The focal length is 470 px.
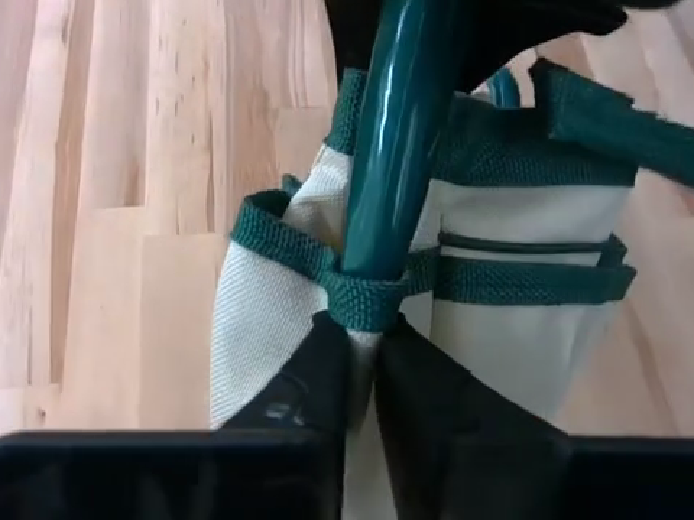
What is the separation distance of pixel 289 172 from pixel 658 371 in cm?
27.2

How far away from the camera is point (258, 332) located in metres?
0.103

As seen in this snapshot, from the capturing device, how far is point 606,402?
0.296 metres

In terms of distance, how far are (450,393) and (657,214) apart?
0.356m

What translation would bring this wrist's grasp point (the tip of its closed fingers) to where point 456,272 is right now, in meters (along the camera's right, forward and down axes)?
(0.023, 0.001, -0.017)

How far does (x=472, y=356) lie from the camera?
11.5 cm

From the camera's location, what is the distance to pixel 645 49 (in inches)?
16.31

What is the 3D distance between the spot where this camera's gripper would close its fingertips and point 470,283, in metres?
0.030

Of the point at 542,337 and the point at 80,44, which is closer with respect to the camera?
the point at 542,337

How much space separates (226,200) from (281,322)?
0.225m

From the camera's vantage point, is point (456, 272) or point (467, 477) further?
point (456, 272)

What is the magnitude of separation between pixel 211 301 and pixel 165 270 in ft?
0.120

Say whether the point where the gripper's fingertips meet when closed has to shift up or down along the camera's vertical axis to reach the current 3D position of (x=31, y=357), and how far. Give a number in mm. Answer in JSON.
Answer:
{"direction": "down", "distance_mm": 36}

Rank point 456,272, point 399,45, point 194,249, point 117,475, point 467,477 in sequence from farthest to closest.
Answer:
1. point 194,249
2. point 456,272
3. point 399,45
4. point 467,477
5. point 117,475

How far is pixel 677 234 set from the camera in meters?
0.348

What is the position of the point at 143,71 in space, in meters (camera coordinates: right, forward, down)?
(-0.152, 0.339, -0.141)

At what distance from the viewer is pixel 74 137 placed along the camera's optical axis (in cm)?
31.1

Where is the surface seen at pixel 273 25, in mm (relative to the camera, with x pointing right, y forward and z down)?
(-59, 371, -188)

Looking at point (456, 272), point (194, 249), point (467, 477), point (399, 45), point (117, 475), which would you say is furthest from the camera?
point (194, 249)

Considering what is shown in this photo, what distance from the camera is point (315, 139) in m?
0.337

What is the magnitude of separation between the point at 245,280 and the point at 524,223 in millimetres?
67

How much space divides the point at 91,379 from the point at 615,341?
0.324 m

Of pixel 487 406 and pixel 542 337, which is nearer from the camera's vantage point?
pixel 487 406

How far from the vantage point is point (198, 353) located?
10.70 inches

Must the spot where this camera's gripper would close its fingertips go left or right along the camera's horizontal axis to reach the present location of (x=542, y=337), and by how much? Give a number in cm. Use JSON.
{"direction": "right", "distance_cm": 4.6}

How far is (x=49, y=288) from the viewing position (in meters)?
0.272

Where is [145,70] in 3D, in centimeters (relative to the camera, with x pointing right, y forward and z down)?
(-15.1, 33.9, -14.2)
